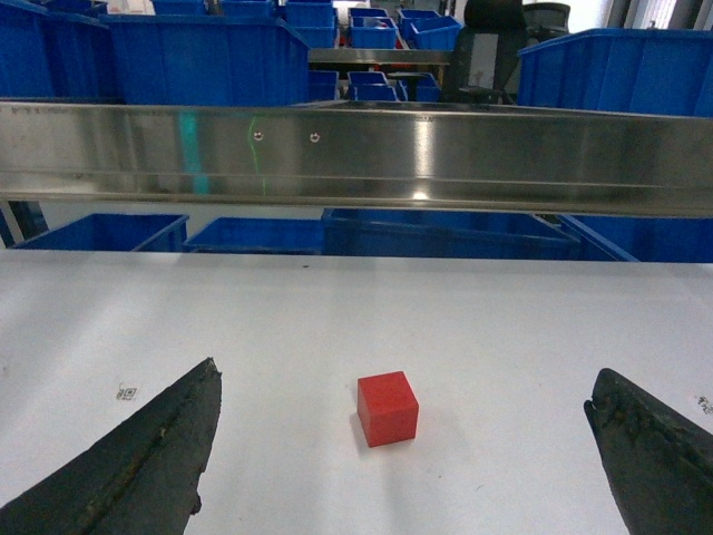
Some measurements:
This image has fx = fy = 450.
Prompt: What is the forward (approach-axis) distance from the jaw tips to the magnetic block, in cm? Just the number.
Response: 14.0

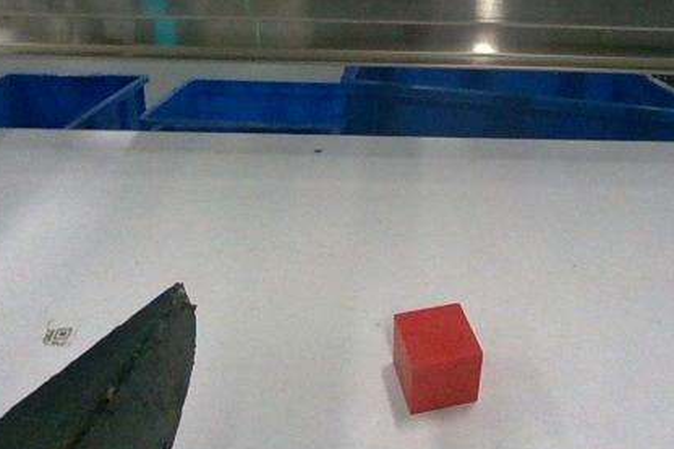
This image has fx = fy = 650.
Prompt: What is the forward (approach-axis) distance from the jaw tips to the magnetic block, in cm? Just the number.
Response: 13.9

